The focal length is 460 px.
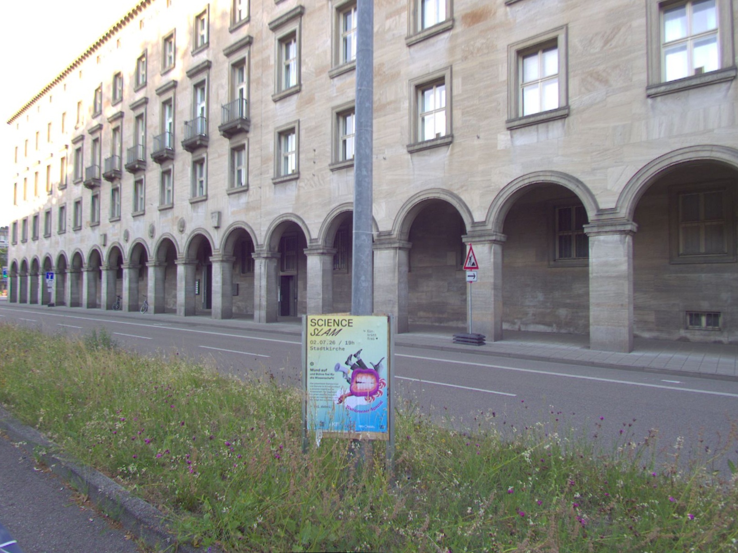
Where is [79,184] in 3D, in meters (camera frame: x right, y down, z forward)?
(-23.75, -7.33, 36.05)

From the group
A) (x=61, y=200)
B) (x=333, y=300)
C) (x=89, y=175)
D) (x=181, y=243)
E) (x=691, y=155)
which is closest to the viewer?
(x=691, y=155)

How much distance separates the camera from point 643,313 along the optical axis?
15.3 metres

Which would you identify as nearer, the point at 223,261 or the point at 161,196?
the point at 223,261

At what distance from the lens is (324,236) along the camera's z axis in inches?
756

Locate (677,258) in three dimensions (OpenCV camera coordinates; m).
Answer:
(9.36, -0.54, 14.79)

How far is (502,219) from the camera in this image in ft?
49.6

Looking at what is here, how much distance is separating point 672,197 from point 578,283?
370 cm

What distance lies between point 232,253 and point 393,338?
479 inches

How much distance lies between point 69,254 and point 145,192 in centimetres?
1381

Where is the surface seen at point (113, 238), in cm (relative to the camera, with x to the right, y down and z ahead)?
(-1839, -269, 3180)

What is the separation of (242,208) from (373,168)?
20253mm

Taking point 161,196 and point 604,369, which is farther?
point 161,196

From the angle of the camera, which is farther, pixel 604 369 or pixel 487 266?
pixel 487 266

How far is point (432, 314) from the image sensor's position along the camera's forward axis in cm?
1993

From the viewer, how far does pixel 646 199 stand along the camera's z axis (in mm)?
15327

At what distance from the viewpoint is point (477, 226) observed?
15.0 m

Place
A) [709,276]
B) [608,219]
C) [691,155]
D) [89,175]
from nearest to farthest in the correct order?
1. [691,155]
2. [608,219]
3. [709,276]
4. [89,175]

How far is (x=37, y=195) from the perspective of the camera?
1716 inches

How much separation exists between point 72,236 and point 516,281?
118ft

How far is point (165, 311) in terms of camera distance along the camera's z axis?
32180 mm

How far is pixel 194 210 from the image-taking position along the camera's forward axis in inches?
997

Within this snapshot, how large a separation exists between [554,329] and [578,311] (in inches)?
41.0
